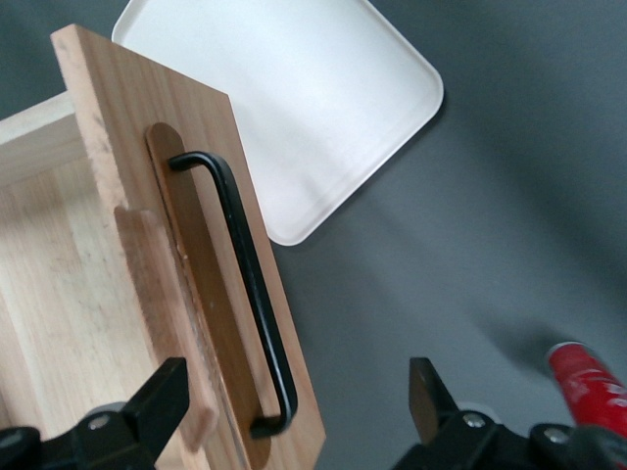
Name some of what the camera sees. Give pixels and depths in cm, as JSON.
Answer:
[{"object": "drawer", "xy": [148, 295], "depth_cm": 18.7}]

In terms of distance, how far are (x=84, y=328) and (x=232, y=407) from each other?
194 mm

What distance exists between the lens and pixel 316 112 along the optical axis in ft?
1.468

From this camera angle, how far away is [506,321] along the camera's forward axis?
0.422 metres

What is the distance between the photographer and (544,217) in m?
0.395

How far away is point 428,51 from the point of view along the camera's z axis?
404 mm

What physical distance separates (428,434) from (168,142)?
0.189 meters

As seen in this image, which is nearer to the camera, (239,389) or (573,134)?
(239,389)

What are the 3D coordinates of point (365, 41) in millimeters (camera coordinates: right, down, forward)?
(53, -217, 419)

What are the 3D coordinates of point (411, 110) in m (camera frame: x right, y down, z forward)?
(0.103, -0.138, 0.415)

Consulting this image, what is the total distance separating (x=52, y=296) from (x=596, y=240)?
20.60 inches

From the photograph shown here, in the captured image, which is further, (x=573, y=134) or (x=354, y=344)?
(x=354, y=344)

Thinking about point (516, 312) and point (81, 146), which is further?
point (516, 312)

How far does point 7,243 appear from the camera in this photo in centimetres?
33.2

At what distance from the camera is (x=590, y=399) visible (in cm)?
31.8

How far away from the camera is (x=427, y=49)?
15.90 inches

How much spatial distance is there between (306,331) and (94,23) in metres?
0.514

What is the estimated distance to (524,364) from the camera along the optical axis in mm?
423
